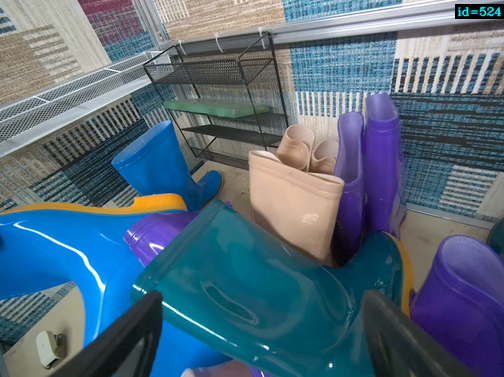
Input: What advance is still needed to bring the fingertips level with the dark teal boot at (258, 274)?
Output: About 11 cm
